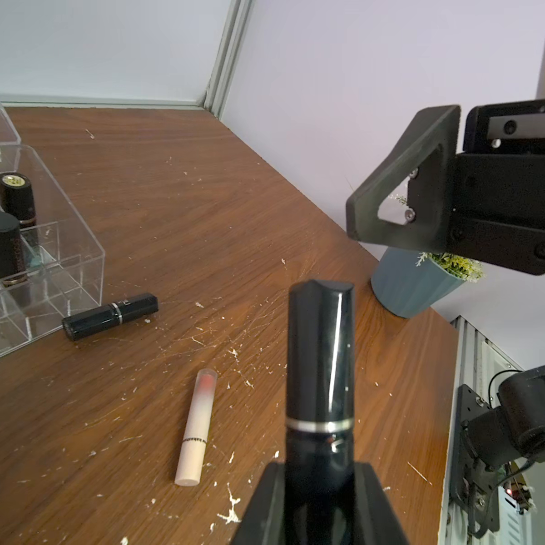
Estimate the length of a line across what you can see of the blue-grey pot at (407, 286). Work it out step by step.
Physical size ~ 10.9 cm
Edge pixels: (378, 264), (435, 301)
Size in the image = sqrt((435 - 378)**2 + (301 - 264)**2) = 68 px
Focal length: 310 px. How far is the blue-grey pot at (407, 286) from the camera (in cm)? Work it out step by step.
Depth = focal length * physical size / size in the image = 310 * 10.9 / 68 = 49.7 cm
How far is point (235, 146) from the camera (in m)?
0.639
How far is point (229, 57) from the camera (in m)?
0.625
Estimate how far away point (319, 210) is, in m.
0.652
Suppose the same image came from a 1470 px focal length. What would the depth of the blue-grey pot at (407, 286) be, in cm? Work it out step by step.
Depth = focal length * physical size / size in the image = 1470 * 10.9 / 68 = 235.6 cm
